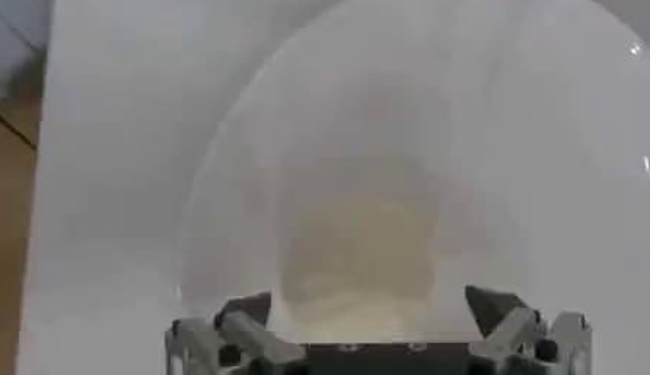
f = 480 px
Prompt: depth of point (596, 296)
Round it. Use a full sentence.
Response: The range from the camera to point (596, 296) is 0.28 m.

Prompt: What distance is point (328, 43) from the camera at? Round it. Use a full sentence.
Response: Point (328, 43) is at a depth of 0.23 m.

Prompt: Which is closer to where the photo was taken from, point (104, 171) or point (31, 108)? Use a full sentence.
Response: Comparing point (104, 171) and point (31, 108), the smaller distance from the camera belongs to point (104, 171).

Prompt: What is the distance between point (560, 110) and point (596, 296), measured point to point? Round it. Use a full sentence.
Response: distance from point (560, 110) to point (596, 296) is roughly 0.12 m

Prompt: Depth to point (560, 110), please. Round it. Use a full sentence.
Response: From where the picture was taken, point (560, 110) is about 0.26 m away.

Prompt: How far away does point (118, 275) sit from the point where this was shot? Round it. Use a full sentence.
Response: The camera sees point (118, 275) at a depth of 0.23 m.

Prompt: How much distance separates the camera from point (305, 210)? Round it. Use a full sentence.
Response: Looking through the camera, point (305, 210) is about 0.24 m away.

